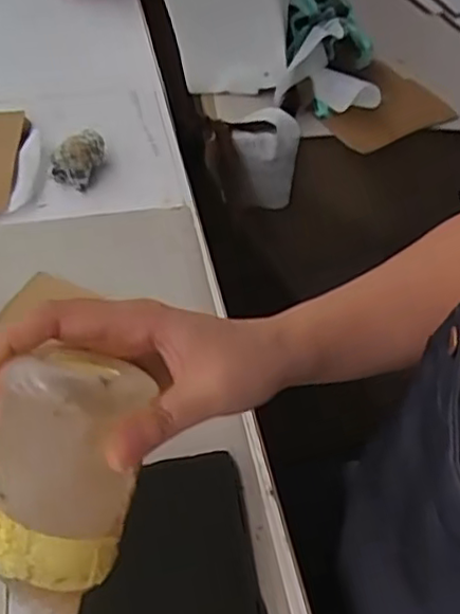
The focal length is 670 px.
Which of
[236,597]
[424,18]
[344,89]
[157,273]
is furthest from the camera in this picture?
[424,18]

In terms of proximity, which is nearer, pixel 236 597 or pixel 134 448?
pixel 134 448

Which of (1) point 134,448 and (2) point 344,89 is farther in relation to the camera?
(2) point 344,89

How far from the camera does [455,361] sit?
0.307 metres

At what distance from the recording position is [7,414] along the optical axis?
0.266 m

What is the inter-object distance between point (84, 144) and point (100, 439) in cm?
37.6

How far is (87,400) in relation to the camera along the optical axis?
259 millimetres

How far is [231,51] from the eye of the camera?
0.710m

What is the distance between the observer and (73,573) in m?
0.272

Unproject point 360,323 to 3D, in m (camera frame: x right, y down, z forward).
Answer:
(0.074, 0.010, 0.377)

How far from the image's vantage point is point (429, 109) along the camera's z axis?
2.355ft

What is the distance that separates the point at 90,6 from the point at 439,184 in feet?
1.503

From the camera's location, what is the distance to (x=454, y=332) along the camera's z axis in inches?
12.20

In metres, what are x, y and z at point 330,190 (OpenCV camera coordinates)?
(0.107, -0.123, 0.718)

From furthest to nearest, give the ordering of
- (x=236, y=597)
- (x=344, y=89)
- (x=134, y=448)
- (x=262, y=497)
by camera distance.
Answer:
(x=344, y=89) > (x=236, y=597) > (x=262, y=497) > (x=134, y=448)

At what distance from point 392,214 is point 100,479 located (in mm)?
578

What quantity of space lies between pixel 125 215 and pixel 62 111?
16.0cm

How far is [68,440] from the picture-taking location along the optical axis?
0.257 m

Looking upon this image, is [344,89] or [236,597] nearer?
[236,597]

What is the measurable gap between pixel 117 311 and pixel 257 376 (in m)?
0.073

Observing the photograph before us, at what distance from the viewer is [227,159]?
705 millimetres

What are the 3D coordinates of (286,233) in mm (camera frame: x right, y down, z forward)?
(63, -80, 746)

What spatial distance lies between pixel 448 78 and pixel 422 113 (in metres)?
0.196
